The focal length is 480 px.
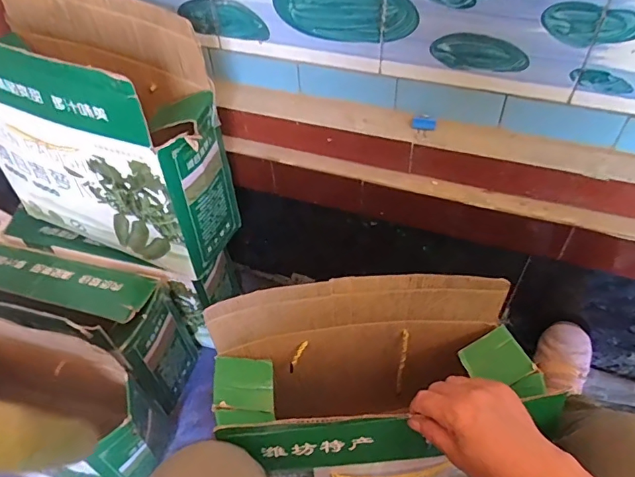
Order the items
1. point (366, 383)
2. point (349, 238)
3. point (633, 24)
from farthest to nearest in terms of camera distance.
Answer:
point (349, 238) → point (366, 383) → point (633, 24)

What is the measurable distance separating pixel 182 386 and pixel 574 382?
70.0 centimetres

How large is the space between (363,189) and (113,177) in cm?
34.3

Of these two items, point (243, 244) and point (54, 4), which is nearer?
point (54, 4)

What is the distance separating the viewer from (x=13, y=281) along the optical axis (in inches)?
30.19

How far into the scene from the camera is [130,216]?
679 mm

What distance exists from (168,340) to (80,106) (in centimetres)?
41.9

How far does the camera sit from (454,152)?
2.122 feet

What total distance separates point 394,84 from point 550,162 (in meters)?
0.238

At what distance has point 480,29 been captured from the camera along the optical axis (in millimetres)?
570

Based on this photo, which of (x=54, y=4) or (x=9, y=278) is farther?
(x=9, y=278)

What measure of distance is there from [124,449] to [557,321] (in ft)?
2.422

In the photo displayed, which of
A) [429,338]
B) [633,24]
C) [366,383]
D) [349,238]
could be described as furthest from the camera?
[349,238]

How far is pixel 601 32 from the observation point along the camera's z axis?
518 mm

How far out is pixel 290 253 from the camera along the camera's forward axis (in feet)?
3.265

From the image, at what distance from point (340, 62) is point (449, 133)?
0.180 metres

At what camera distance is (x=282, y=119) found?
2.362 ft

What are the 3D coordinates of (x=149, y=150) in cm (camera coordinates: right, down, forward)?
(-19.5, -10.2, 56.7)

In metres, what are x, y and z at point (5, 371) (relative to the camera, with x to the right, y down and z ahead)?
(-0.564, 0.240, 0.875)

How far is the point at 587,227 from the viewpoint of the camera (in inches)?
24.72

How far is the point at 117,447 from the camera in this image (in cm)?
67.1

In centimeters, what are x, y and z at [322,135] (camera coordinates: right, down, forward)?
(0.8, -15.0, 70.4)

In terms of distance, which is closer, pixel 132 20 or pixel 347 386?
pixel 132 20
